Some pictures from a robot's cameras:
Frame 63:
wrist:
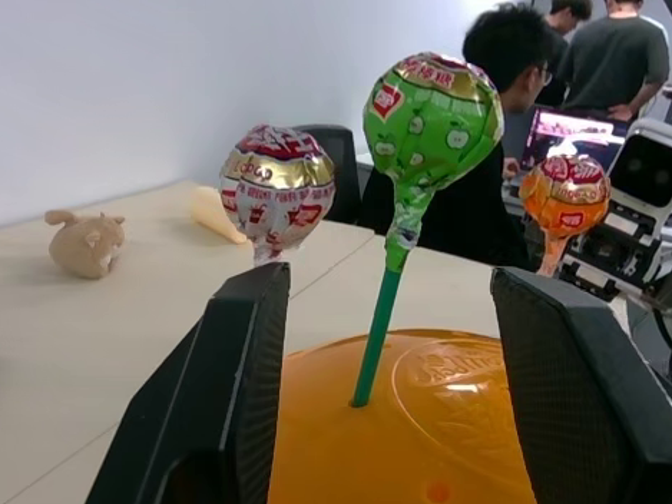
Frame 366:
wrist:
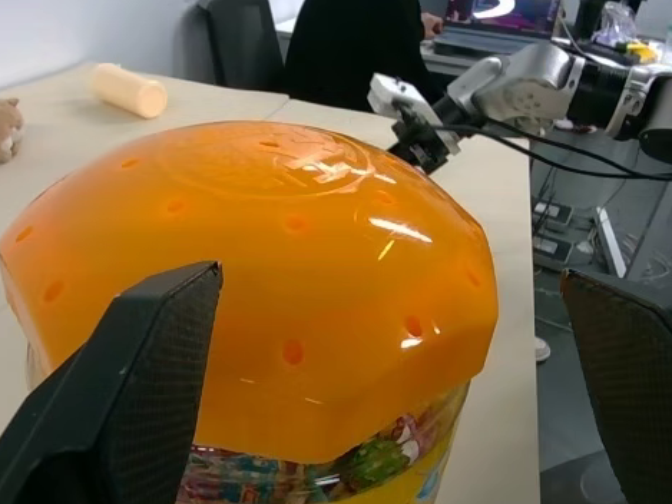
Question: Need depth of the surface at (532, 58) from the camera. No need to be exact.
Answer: 0.44 metres

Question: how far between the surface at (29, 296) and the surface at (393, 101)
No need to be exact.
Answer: 0.40 metres

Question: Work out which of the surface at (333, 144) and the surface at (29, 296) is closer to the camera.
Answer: The surface at (29, 296)

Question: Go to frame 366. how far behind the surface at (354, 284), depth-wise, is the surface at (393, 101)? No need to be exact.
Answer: 0.35 metres

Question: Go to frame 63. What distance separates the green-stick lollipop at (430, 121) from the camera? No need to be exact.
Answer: 0.14 metres

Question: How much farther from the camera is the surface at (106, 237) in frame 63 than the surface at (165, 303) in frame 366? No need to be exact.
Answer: 0.53 metres

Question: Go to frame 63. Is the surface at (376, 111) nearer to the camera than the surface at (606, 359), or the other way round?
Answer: The surface at (606, 359)

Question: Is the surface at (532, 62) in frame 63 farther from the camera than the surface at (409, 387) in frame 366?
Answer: Yes

